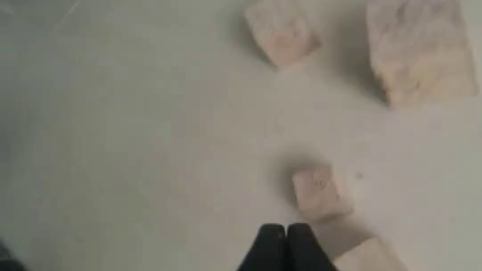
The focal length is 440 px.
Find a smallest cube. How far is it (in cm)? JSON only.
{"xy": [323, 198], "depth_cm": 37.7}
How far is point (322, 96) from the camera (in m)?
0.477
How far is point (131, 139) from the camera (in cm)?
59.5
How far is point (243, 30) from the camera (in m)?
0.579
